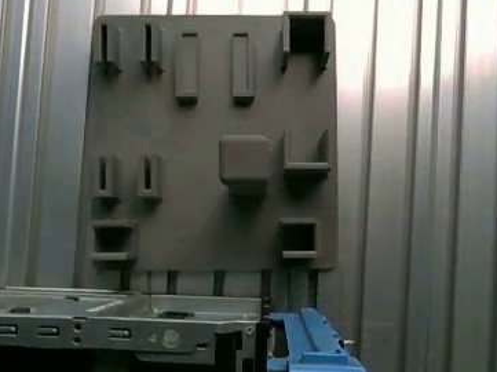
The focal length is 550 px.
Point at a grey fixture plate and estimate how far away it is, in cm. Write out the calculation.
Location: (208, 166)
Edges: (204, 16), (208, 270)
Size in the image = √((208 - 204)² + (270 - 16)²) = 254 px
Physical size ≈ 21.5 cm
Distance from the camera = focal length · physical size / size in the image = 550 · 21.5 / 254 = 46.6 cm
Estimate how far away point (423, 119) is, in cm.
47.4
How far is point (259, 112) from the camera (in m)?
0.461
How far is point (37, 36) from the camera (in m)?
0.464
